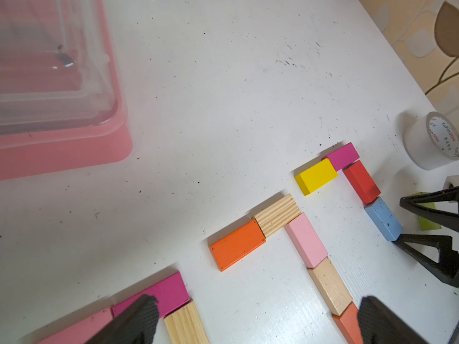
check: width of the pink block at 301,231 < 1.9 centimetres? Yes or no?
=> No
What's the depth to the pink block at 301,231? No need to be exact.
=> The camera is 27 centimetres from the pink block at 301,231.
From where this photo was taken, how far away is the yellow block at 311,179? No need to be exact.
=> It's roughly 29 centimetres from the lens.
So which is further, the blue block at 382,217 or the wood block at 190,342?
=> The blue block, I'd say.
